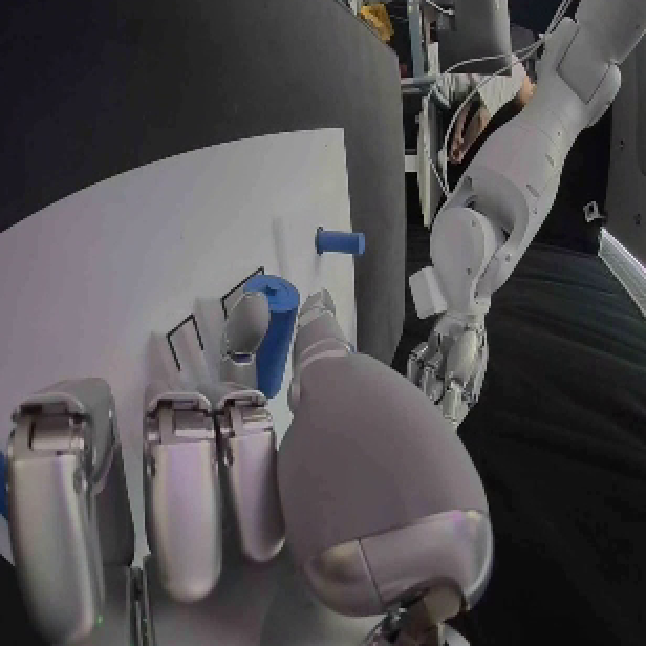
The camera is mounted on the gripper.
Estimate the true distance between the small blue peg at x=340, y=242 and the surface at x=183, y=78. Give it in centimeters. I get 16.3cm.
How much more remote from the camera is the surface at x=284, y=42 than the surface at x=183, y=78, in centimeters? Roughly 7.4cm farther from the camera.
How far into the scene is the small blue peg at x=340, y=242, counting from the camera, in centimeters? 25.0cm, roughly.
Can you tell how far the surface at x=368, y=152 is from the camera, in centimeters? It's 39.7cm away.
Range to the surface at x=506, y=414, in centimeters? Somewhere near 95.9cm.
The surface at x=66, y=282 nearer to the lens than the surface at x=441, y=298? yes
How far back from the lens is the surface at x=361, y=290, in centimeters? Maybe 41.9cm.
